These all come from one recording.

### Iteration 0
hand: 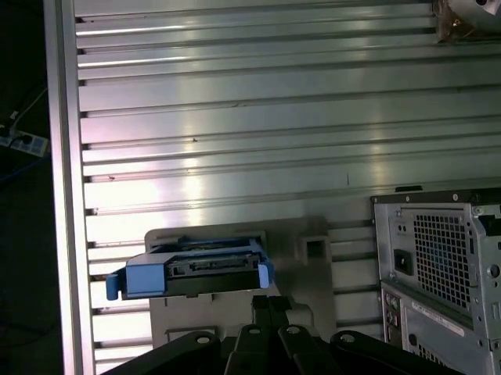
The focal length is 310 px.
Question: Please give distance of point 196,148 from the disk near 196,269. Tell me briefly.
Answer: They're about 19.5 cm apart.

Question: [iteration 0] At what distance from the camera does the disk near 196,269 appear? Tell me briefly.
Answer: 22.1 cm, roughly.


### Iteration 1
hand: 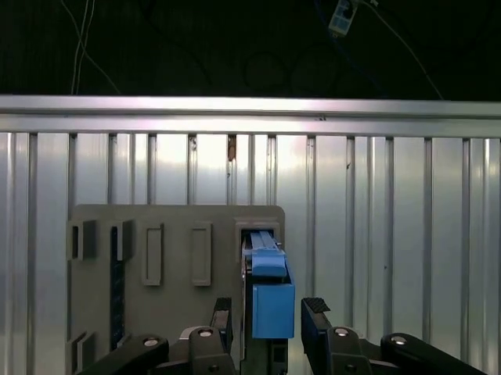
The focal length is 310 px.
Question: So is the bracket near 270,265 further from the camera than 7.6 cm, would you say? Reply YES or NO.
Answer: YES

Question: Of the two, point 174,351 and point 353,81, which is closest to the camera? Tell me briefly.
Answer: I'd say point 174,351.

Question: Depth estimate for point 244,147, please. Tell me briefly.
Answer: About 31.3 cm.

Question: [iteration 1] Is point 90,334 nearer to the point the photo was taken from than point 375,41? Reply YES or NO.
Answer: YES


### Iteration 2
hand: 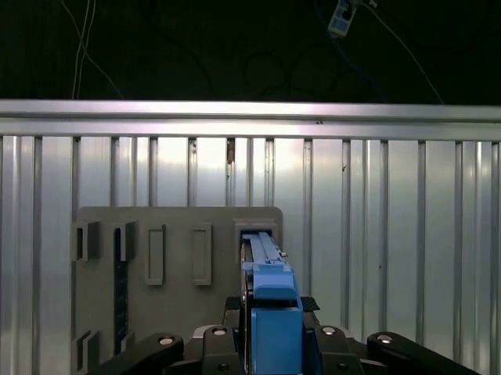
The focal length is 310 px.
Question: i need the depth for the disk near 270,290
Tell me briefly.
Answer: 13.0 cm from the camera.

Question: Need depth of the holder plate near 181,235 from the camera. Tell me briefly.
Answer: About 30.9 cm.

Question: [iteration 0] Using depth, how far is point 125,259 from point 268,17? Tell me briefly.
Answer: Straight line: 34.8 cm.

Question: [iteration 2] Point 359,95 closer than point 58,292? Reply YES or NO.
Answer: NO


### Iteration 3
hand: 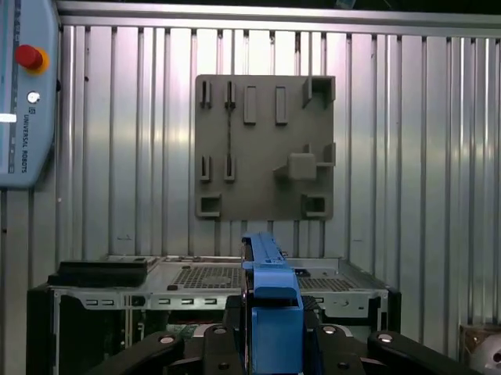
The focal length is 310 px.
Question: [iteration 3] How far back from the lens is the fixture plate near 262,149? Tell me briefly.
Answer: I'd estimate 46.5 cm.

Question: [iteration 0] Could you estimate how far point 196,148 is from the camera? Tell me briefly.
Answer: That's 38.1 cm.

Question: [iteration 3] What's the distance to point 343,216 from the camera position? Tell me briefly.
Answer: 47.7 cm or so.

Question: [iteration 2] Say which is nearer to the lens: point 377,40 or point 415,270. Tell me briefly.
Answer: It looks like point 415,270 is nearer.

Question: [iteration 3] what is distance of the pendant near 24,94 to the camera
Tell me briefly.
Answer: Maybe 42.4 cm.

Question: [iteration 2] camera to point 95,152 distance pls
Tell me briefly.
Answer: Its depth is about 31.9 cm.

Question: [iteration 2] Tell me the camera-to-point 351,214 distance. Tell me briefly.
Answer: Close to 32.3 cm.

